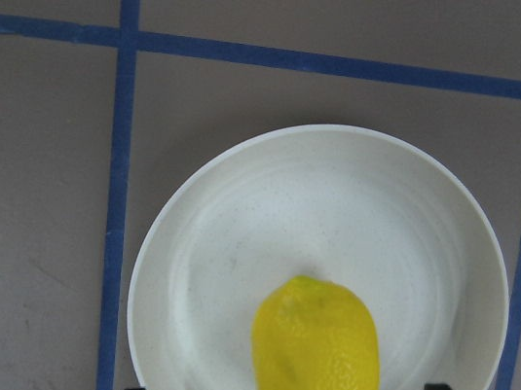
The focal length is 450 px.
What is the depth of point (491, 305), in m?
0.241
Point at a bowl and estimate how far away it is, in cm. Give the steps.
Position in the image: (348, 206)
Edges: (129, 295), (507, 295)
Span in pixels = 507 - 129 = 378 px
True span ≈ 19.5 cm
Distance from the camera = focal length × true span / span in pixels = 450 × 19.5 / 378 = 23.2 cm
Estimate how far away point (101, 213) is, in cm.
24.8
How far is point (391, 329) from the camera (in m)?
0.260
